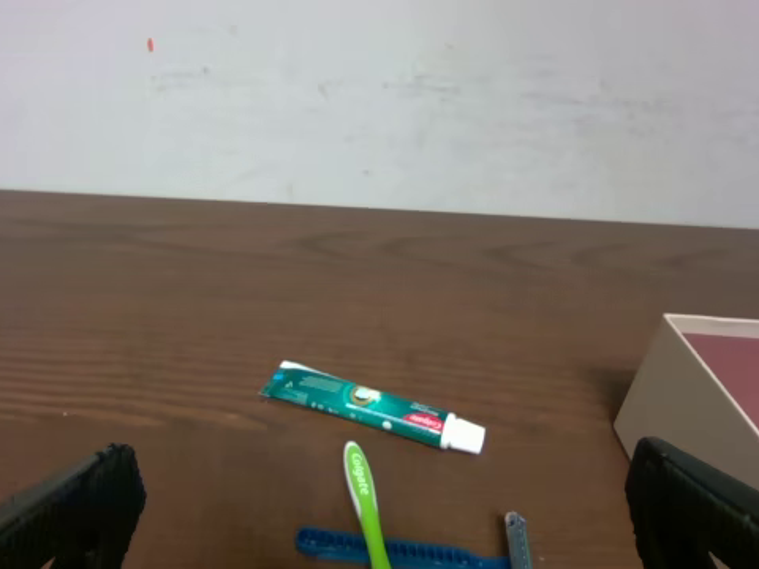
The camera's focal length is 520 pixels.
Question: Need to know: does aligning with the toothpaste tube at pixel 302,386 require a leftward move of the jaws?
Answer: yes

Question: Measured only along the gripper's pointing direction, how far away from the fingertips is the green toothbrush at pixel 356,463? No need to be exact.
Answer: 14 cm

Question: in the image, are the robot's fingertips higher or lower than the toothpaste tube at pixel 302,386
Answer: lower

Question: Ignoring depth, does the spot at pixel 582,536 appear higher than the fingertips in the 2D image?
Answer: no

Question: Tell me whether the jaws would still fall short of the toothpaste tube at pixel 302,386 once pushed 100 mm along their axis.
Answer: yes

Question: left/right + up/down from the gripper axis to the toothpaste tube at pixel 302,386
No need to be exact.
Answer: left: 4 cm, then down: 13 cm

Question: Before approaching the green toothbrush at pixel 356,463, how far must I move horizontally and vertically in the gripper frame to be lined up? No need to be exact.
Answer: left: 1 cm, then down: 14 cm

